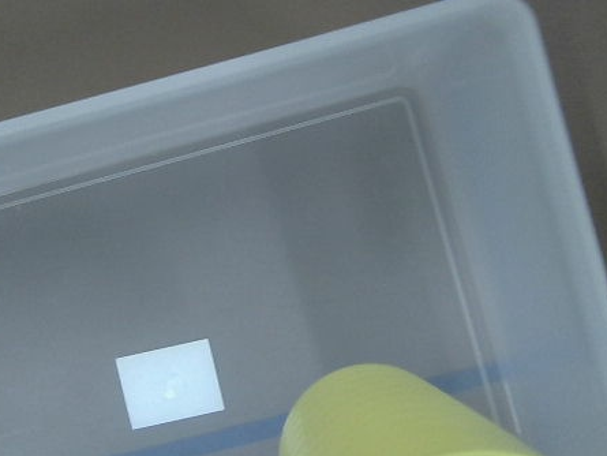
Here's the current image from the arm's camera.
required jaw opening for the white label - 5 centimetres.
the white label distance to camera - 30 centimetres.
